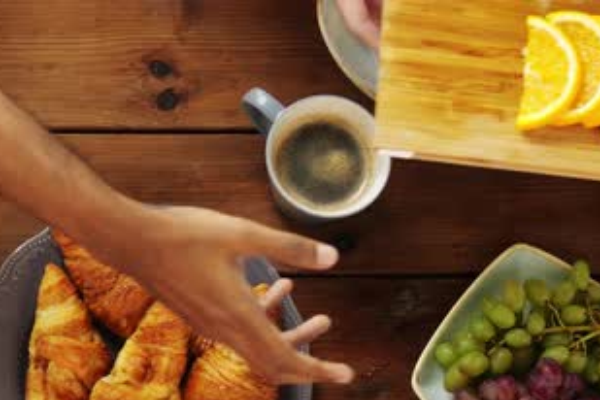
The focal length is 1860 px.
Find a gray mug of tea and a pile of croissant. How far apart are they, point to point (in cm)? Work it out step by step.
Gray mug of tea: at (319, 154), depth ≈ 138.0 cm
Pile of croissant: at (133, 383), depth ≈ 132.3 cm
Gap across the image ≈ 21.8 cm
Depth gap = 138.0 − 132.3 = 5.7 cm
Straight-line distance = √(gap across the image² + depth gap²) = √(21.8² + 5.7²) = 22.5 cm
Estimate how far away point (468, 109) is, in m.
1.303
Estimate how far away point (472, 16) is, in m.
1.312
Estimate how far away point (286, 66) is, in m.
1.427
